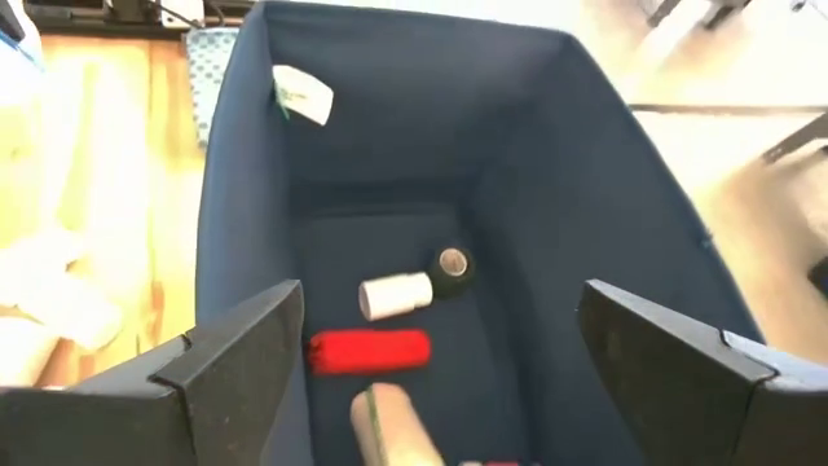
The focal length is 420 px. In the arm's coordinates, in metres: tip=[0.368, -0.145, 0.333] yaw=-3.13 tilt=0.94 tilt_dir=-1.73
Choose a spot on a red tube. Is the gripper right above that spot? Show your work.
Red tube: pixel (371, 350)
Spot straight below the gripper: (337, 441)
Gap right in the image ≈ 0.024 m
Gap up in the image ≈ 0.080 m
Image right, in the arm's axes = (cos(yaw), sin(yaw)) = (cos(-3.13), sin(-3.13)) = (-1.000, -0.012)
Image up, in the arm's axes = (-sin(yaw), cos(yaw)) = (0.012, -1.000)
Move = gap right × image right + gap up × image up = 0.024 × (-1.000, -0.012) + 0.080 × (0.012, -1.000) = (-0.023, -0.080) m
Target = tip + move = (0.368, -0.145) + (-0.023, -0.080) = (0.345, -0.225) m
Length of the move = √((-0.023)² + (-0.080)²) = 0.083 m
Lined up (within 0.02 m)? 0.083 ≥ 0.02, so no
